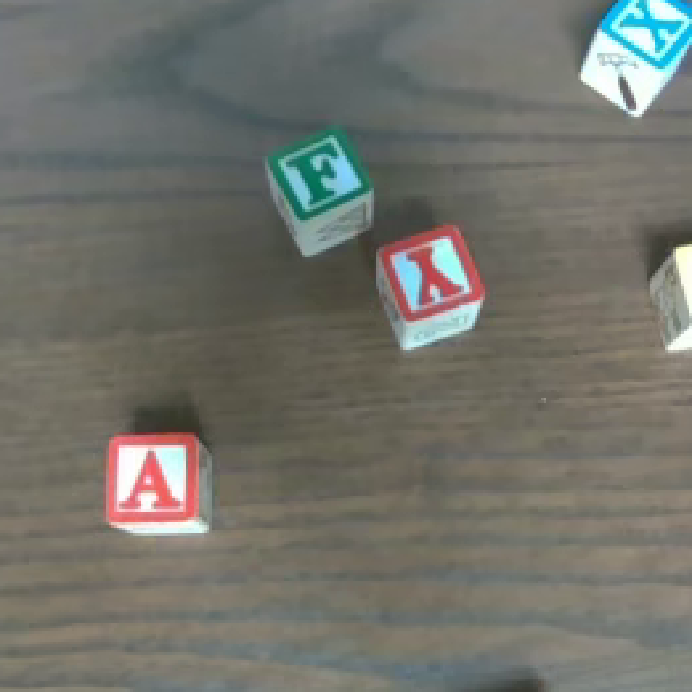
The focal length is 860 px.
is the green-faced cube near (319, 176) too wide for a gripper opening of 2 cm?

Yes.

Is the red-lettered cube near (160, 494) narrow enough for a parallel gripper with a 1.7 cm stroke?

No.

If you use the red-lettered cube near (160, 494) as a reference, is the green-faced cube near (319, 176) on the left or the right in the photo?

Right.

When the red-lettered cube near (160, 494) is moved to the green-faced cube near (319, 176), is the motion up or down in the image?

Up.

